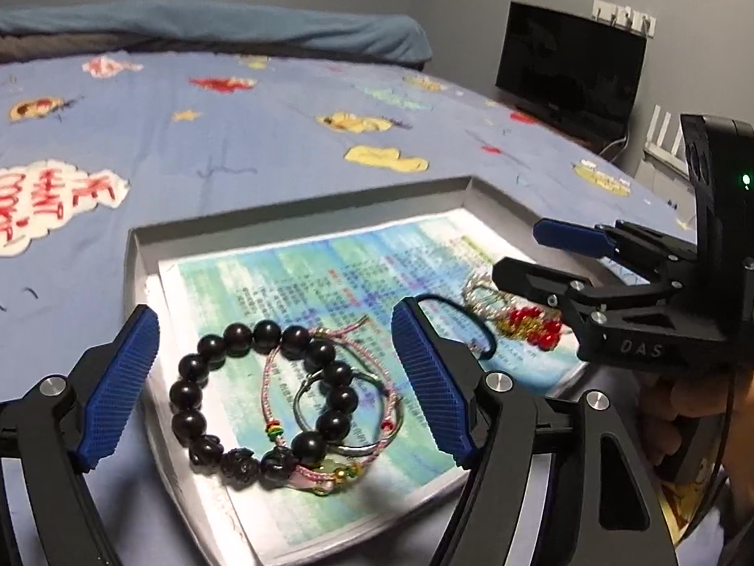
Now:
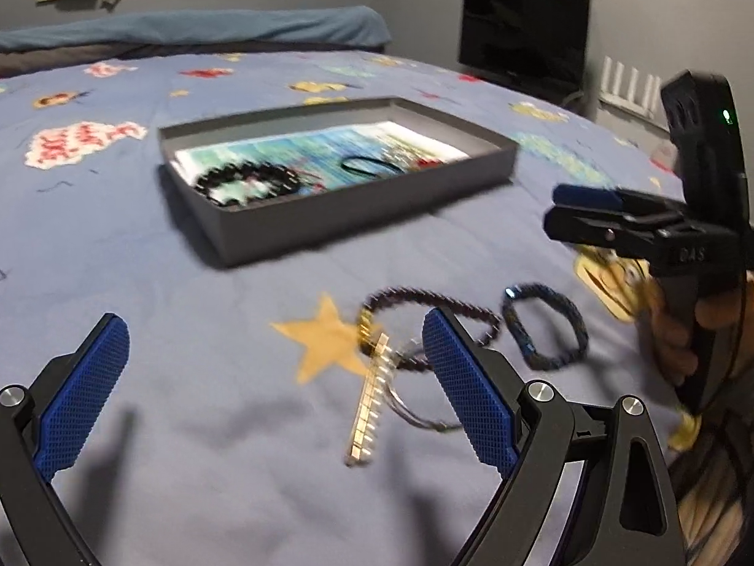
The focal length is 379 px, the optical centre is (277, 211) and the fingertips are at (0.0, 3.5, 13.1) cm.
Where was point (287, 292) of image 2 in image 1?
out of view
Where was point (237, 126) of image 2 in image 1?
[250, 225]
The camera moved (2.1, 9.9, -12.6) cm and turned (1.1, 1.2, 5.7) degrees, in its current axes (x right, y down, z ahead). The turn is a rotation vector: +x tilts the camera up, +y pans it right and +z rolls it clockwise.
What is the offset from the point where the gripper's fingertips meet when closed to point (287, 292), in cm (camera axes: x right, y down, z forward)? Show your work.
Same point in image 1: out of view, so can't triangulate
Estimated depth ≈ 18.6 cm
Right of the camera = (x - centre x) × depth / focal length = (287 - 277) × 18.6 / 379 = 0.5 cm
Down from the camera = (y - centre y) × depth / focal length = (292 - 211) × 18.6 / 379 = 4.0 cm
From the fingertips = (right, down, depth) - fingertips = (0.5, 4.0, 18.6) - (0.0, 3.5, 13.1) = (0.5, 0.5, 5.5) cm
Between the fingers? no
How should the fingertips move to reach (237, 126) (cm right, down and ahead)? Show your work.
Same point in image 1: (250, 225)
Lens distortion: small
With the camera's turn undone = (250, 225) rotated by (-1.1, -1.2, -5.7) degrees = (244, 235)
Disparity in y = 235 - 126 = 109 px
Pixels from centre = 235 - 211 = 24 px
Depth = (focal length × move down - pixels from centre × move ahead) / disparity = (379 × 9.9 - 24 × (-12.6)) / 109 = (3752.1 - (-302.4)) / 109 = 4054.5 / 109 = 37.2 cm
Right of the camera ≈ -4.0 cm
Down from the camera ≈ -8.5 cm
From the fingertips = (right, down, depth) - fingertips = (-4.0, -8.5, 37.2) - (0.0, 3.5, 13.1) = (-4.0, -12.0, 24.1) cm
Between the fingers? no
